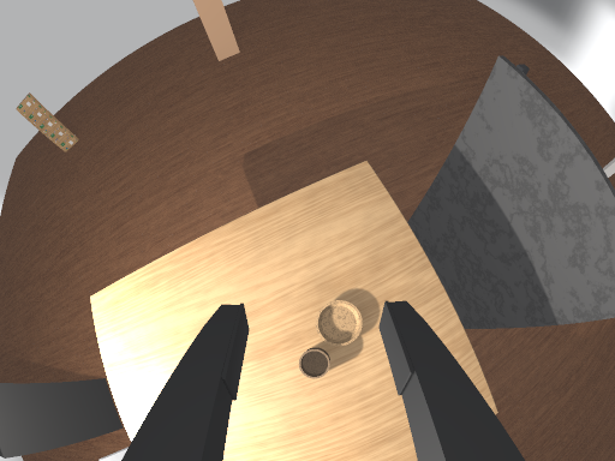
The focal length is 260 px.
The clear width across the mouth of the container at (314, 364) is 4 centimetres.
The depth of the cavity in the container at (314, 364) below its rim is 2 centimetres.
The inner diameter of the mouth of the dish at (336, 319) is 7 centimetres.
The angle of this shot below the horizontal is 69°.
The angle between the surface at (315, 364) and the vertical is 90°.
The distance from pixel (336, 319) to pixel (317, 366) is 8 centimetres.
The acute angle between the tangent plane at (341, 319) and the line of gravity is 90°.
